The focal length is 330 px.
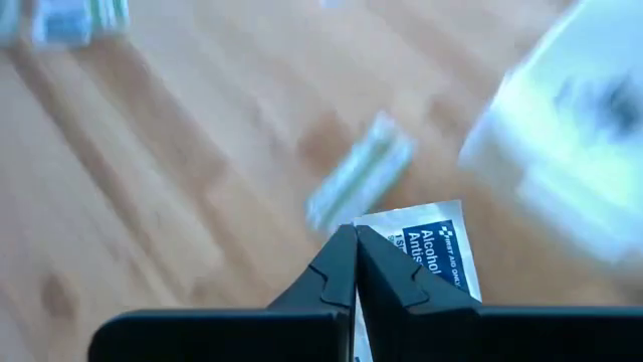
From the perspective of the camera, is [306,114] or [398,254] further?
[306,114]

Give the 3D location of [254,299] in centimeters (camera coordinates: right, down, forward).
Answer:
(-5.0, 8.0, 22.4)

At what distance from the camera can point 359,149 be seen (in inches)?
9.76

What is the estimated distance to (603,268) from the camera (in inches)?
8.51

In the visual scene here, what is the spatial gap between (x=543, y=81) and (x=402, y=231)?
0.161m

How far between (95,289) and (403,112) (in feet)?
0.857

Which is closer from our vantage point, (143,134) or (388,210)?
(388,210)

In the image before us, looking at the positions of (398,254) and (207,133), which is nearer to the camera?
(398,254)

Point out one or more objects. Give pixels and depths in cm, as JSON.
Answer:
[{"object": "narrow green-beige strip", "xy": [359, 183], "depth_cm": 24.1}, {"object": "white alcohol wipe packet", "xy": [427, 255], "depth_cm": 22.5}]

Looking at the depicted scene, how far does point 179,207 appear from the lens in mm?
244

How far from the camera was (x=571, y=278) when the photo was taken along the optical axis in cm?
21.6

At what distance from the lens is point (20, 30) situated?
293mm

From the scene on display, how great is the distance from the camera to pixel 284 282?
22.6cm

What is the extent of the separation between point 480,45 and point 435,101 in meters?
0.064

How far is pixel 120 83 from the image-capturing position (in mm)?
274

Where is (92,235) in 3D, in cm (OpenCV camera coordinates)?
(-17.5, 4.0, 24.2)

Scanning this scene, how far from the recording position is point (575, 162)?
0.233 metres

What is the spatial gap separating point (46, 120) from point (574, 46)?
43.2cm
